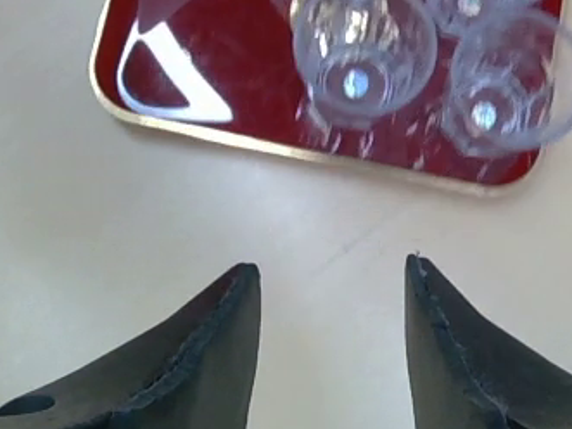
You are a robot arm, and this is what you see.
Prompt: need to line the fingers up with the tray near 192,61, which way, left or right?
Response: Left.

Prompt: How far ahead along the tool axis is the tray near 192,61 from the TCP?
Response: Approximately 0.204m.

